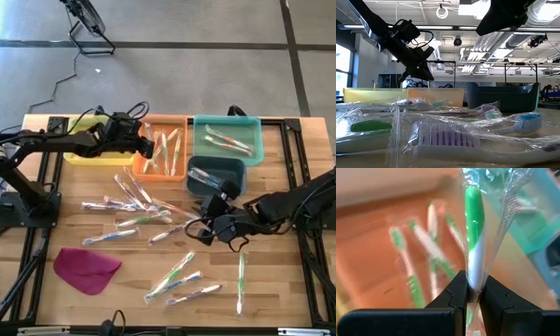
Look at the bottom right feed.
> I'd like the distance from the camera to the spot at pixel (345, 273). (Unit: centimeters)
17 cm
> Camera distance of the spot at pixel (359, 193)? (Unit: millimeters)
177 mm
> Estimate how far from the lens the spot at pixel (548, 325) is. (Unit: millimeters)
34 mm
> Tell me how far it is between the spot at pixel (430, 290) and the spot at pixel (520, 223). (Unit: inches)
10 in
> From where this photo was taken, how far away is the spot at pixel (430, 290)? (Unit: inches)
7 in
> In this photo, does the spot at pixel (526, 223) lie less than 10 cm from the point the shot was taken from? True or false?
false
